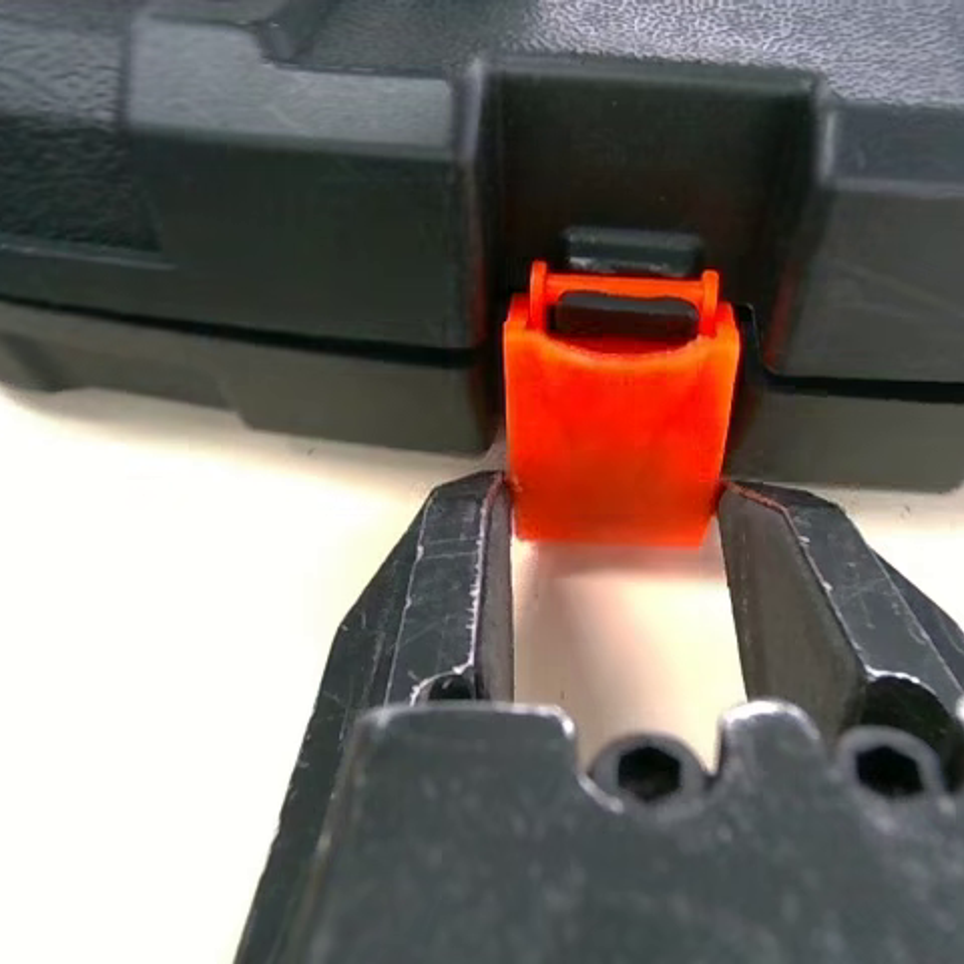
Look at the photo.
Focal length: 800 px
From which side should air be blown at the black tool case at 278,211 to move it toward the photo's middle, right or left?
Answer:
left
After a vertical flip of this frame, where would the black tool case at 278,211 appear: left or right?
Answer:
left
